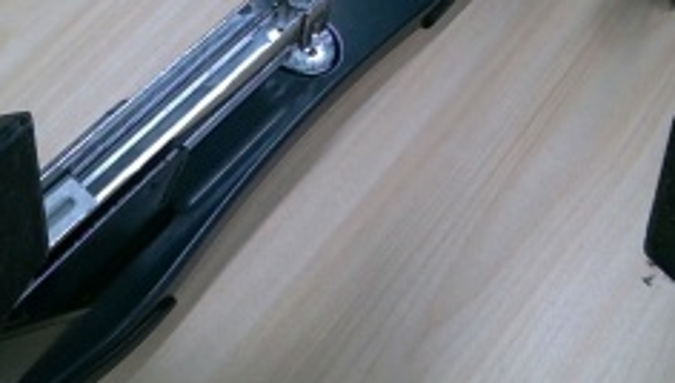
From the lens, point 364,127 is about 0.21 m away.
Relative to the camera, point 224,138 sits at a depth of 0.19 m.
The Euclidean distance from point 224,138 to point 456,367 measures 0.09 m.
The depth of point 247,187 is 0.19 m.
